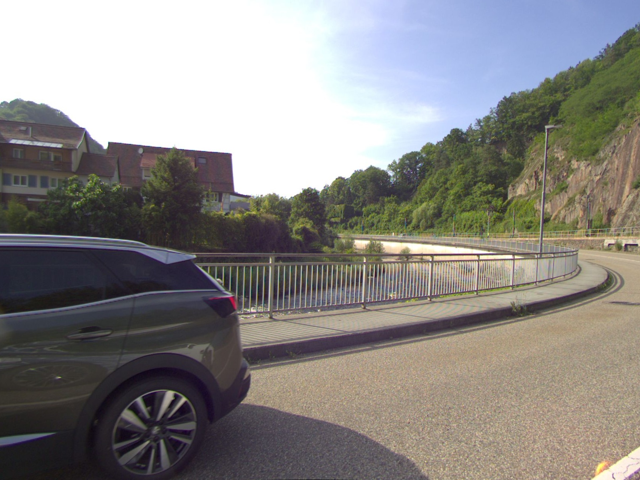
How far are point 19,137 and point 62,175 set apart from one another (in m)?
5.13

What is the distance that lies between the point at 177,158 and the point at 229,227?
937 cm

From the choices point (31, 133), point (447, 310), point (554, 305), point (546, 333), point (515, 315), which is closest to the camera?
point (546, 333)

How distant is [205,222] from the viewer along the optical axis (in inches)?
1739

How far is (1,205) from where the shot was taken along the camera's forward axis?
37.1 meters

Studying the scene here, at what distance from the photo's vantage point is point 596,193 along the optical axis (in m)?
73.1

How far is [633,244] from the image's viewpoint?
46.3 m

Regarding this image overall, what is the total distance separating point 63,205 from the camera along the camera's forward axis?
121 ft

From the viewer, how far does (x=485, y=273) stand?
40.5 feet

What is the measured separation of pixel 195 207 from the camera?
43.4 metres

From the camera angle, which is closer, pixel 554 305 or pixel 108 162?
pixel 554 305

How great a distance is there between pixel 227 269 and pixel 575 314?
32.2 ft

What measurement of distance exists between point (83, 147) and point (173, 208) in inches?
643

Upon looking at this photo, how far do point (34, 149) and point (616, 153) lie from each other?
3395 inches

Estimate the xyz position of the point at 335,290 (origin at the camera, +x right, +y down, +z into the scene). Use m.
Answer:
(0.32, 1.05, 8.47)

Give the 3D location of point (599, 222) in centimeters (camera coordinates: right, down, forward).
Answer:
(4898, -295, 6980)

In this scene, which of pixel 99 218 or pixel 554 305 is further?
pixel 99 218

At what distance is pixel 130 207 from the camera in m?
39.2

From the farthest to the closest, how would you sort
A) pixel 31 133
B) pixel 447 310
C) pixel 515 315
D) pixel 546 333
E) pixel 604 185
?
1. pixel 604 185
2. pixel 31 133
3. pixel 515 315
4. pixel 447 310
5. pixel 546 333

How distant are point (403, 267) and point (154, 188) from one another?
36914 millimetres

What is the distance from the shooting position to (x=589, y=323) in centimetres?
846

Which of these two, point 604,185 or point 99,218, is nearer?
point 99,218

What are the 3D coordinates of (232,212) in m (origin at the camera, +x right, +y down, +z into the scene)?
(-11.24, -3.41, 50.14)
